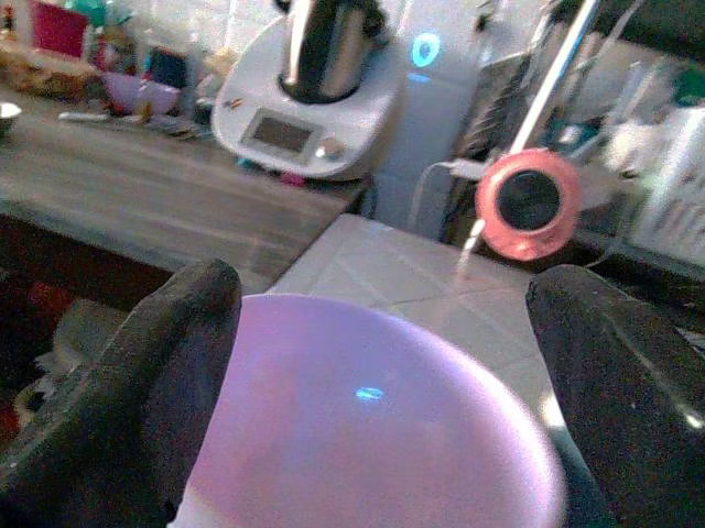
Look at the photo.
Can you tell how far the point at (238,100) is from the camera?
74.6 centimetres.
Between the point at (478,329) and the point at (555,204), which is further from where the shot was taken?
The point at (555,204).
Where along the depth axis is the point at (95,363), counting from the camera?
6.2 centimetres.
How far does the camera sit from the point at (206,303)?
7.8 centimetres.
